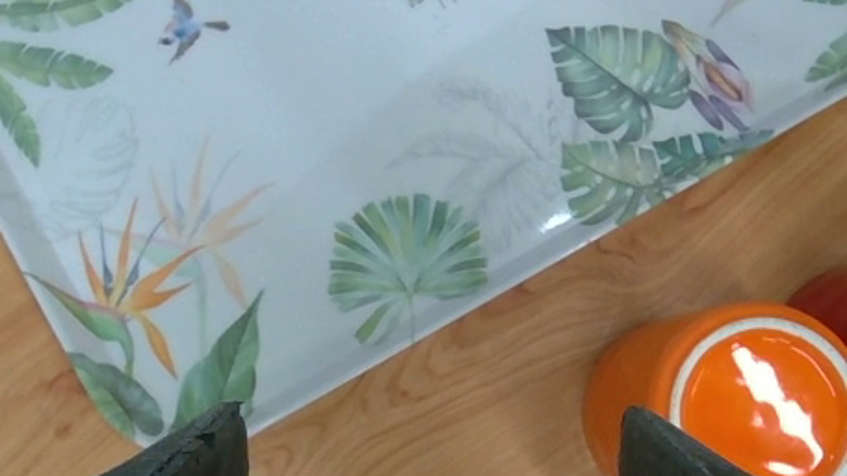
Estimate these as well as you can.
Suppose the gripper grabbed at its current spot and missed the orange mug at (738, 369); from the camera's view, was the orange mug at (738, 369) to the right or left of the miss?
right
Suppose another picture is butted against this photo's left edge. Is the orange mug at (738, 369) nearer that shared border than the opposite edge?
no
